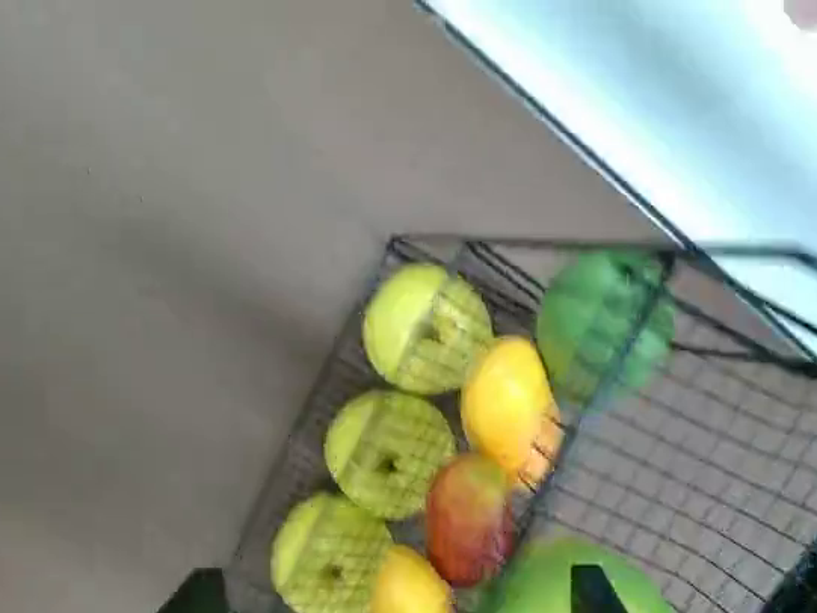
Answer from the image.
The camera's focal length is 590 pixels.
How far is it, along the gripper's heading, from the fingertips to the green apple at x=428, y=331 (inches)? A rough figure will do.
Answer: 13 in ahead.
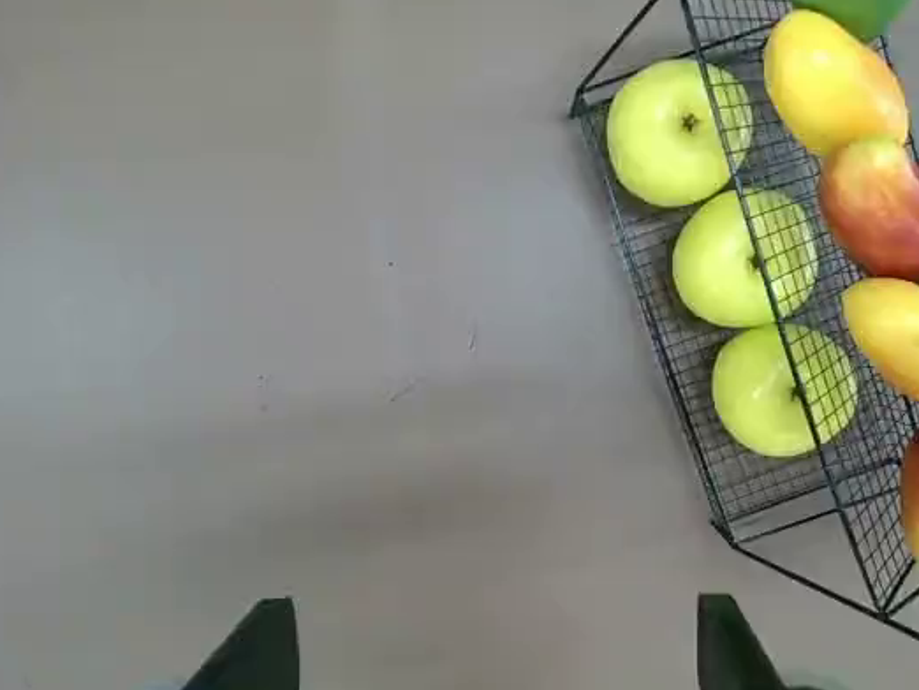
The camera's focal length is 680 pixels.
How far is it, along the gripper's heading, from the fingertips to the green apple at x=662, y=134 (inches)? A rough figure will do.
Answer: 14 in ahead.
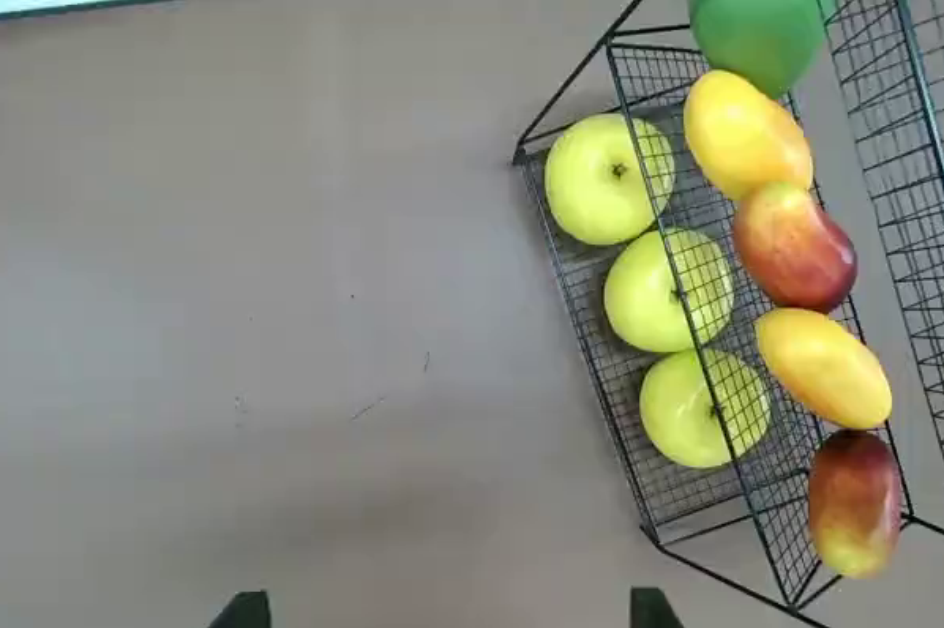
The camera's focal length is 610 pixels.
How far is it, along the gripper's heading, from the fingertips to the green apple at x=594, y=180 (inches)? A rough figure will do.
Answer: 15 in ahead.
